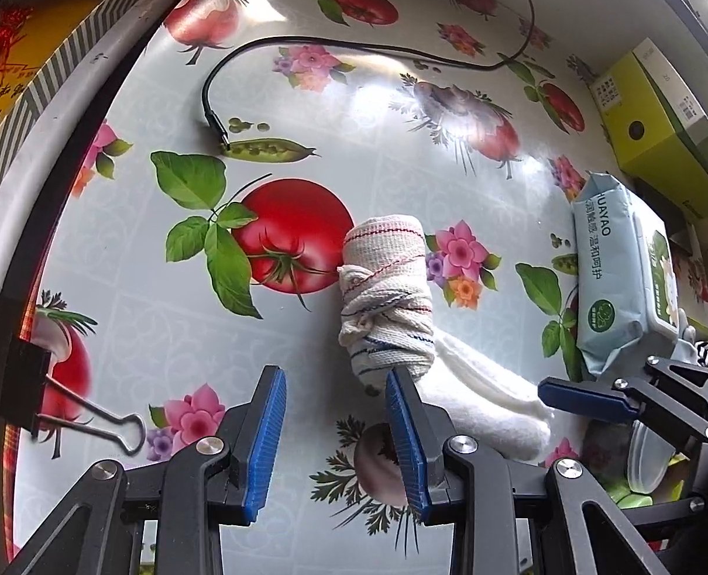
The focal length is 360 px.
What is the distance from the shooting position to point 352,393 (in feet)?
0.608

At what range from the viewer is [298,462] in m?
0.169

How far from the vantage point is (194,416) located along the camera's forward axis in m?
0.159

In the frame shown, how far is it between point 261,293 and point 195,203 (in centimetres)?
6.4

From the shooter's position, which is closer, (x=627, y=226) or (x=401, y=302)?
(x=401, y=302)

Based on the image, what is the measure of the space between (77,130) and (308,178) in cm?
18.1

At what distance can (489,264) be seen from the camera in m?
0.231

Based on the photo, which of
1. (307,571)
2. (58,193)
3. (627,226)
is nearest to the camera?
(307,571)

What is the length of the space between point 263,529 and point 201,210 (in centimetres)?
17.6

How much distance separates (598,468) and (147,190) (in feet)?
1.214

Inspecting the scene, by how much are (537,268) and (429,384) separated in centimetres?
13.4

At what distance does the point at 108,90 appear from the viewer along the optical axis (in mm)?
199

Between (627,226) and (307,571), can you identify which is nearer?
(307,571)

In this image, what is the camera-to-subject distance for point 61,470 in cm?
12.7

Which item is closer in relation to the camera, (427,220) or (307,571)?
(307,571)

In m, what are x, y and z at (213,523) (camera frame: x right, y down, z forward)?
(-0.031, 0.054, 0.064)

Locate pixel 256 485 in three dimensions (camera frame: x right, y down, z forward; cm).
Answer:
(-2.2, 4.6, 7.2)

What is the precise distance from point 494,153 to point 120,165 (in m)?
0.267

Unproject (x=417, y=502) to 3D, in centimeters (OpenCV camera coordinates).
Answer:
(1.5, 4.9, 7.1)

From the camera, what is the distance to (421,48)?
0.270 meters

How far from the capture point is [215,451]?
0.076 m

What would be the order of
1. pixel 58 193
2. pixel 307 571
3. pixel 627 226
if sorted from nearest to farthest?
1. pixel 307 571
2. pixel 58 193
3. pixel 627 226

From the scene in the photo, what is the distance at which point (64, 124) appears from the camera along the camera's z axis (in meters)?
0.174
